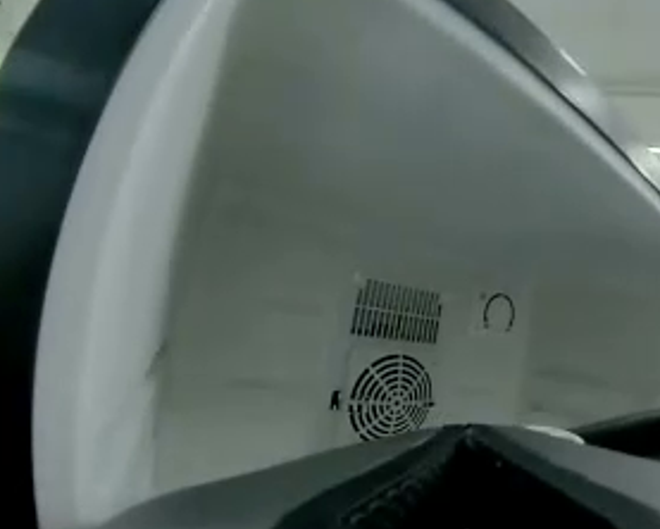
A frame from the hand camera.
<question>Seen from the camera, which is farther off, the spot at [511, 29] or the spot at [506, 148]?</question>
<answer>The spot at [506, 148], by depth.</answer>
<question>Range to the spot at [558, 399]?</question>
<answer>311 mm.</answer>
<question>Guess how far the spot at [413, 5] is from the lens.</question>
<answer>The depth is 77 mm.</answer>
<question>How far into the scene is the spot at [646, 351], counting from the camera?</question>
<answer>234 mm or so.</answer>
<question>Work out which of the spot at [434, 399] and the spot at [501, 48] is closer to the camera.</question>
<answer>The spot at [501, 48], by the look of it.</answer>
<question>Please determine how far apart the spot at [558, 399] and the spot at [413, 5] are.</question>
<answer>Estimated: 382 mm.</answer>
